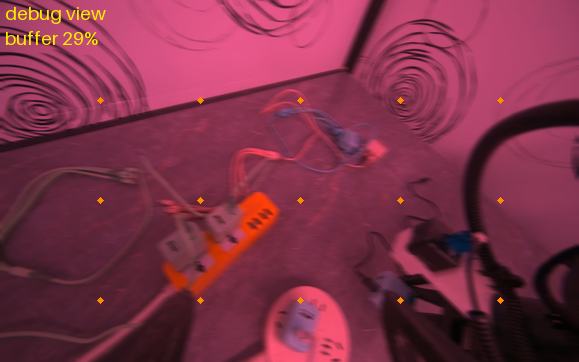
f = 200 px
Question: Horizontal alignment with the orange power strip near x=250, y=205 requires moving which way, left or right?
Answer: Left.

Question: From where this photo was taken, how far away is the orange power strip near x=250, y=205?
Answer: 0.305 metres.

